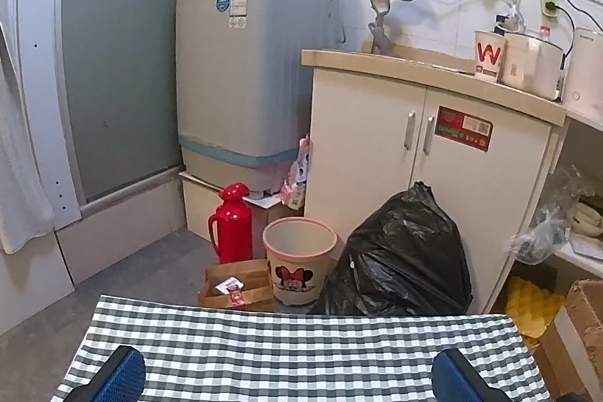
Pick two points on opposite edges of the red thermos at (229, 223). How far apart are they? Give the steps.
True size ≈ 15.6 cm
Endpoints: (207, 223), (252, 223)
Size in pixels = 252 - 207 = 45 px
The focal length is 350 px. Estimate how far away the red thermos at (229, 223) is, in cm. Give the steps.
Distance = focal length * true size / size in pixels = 350 * 15.6 / 45 = 121.3 cm
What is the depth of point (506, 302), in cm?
99.6
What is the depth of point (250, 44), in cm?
90.8
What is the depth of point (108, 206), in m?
1.220
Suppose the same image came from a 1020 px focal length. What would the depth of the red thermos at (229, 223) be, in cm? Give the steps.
Distance = focal length * true size / size in pixels = 1020 * 15.6 / 45 = 353.6 cm
